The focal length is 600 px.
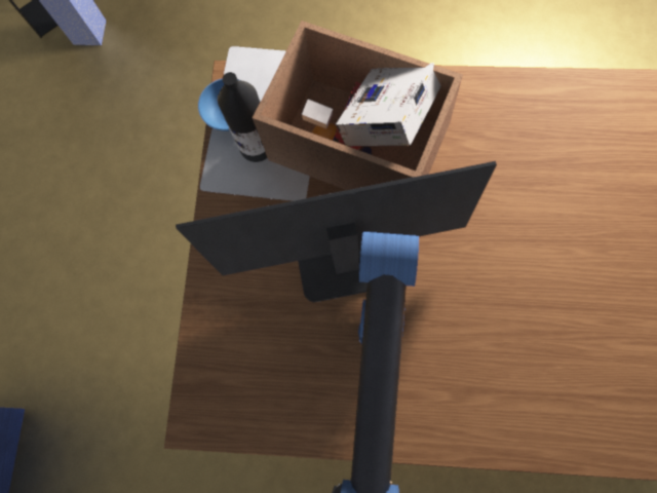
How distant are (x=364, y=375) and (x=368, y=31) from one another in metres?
2.06

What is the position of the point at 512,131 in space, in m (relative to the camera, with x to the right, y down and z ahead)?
(0.454, -0.282, 1.487)

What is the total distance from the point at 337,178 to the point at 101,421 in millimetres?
1411

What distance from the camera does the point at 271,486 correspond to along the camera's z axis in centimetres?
211.4

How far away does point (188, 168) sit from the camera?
247.6 cm

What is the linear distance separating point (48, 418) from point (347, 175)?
158.2 centimetres

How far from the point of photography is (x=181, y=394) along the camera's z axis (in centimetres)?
136.0

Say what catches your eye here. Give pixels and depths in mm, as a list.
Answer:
- block (317, 114): 1373 mm
- monitor (340, 222): 1141 mm
- bottle (240, 115): 1282 mm
- box (389, 107): 1250 mm

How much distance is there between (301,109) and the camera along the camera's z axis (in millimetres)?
1537

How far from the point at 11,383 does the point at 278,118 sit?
5.227ft

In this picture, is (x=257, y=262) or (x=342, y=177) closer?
(x=257, y=262)

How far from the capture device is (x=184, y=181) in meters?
2.46

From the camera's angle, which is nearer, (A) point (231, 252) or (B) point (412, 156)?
(A) point (231, 252)

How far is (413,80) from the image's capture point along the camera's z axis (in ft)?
4.22

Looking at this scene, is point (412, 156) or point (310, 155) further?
point (412, 156)

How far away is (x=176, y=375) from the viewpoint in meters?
1.37

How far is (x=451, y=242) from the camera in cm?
141.8

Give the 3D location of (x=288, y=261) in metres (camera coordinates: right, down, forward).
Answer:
(-0.087, 0.033, 1.327)
